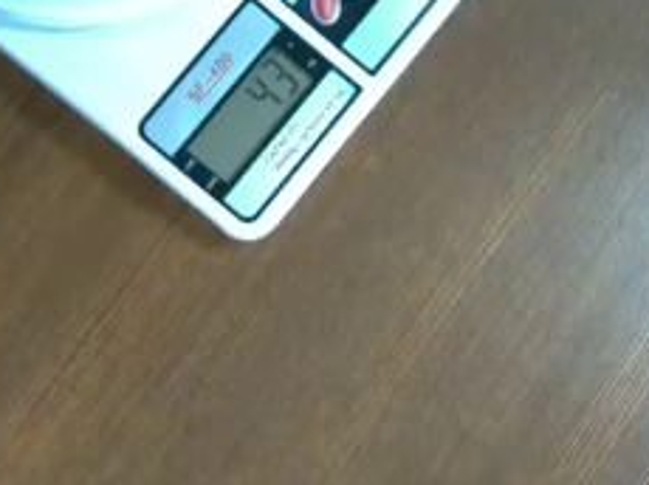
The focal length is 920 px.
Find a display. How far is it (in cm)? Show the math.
Position in the image: (255, 108)
Opposite edges: (206, 168), (291, 63)
Span in pixels = sqrt((291 - 206)**2 + (168 - 63)**2) = 135 px
Physical span ~ 5.1 cm
Distance = focal length * physical span / span in pixels = 920 * 5.1 / 135 = 34.8 cm
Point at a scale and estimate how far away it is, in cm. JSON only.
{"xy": [224, 49], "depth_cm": 34.2}
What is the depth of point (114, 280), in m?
0.352
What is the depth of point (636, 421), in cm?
33.9
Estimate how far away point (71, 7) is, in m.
0.330
